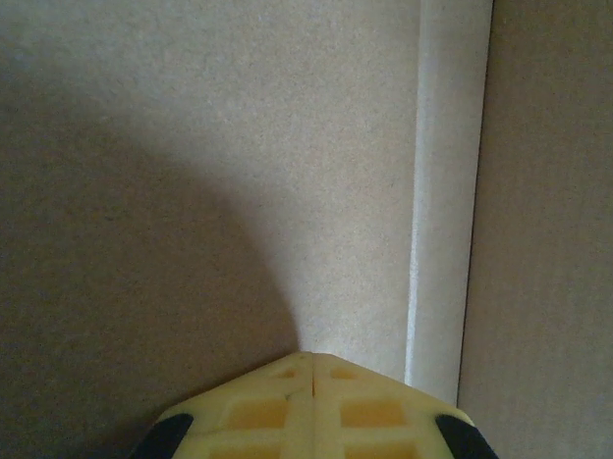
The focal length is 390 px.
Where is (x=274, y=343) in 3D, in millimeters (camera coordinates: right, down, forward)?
(-7, 26, 89)

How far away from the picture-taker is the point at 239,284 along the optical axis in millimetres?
79

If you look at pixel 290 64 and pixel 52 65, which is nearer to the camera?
pixel 52 65

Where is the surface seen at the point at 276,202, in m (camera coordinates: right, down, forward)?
(-0.006, -0.006, 0.083)

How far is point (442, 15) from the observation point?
0.386 feet

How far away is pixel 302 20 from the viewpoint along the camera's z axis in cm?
8.0

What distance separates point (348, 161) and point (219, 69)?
0.041 m

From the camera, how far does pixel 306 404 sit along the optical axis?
67mm

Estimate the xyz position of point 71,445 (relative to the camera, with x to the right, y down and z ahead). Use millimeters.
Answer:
(-37, 34, 59)

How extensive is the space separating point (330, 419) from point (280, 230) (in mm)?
39

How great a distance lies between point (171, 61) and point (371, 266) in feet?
0.252

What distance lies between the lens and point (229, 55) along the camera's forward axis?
2.69 inches

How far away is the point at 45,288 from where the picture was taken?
0.053 m

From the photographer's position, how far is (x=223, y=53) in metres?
0.067

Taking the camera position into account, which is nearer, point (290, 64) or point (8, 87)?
point (8, 87)

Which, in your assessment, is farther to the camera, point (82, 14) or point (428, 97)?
point (428, 97)

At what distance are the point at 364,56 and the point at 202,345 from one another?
0.077m

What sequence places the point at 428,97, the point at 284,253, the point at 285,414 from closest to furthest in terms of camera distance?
the point at 285,414, the point at 284,253, the point at 428,97

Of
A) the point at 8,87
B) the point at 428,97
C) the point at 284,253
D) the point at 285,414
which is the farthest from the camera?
the point at 428,97

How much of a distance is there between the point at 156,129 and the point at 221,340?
4.2cm

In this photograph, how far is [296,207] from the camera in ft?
0.288

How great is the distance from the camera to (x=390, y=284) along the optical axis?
0.412ft

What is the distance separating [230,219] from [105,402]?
3.8 cm
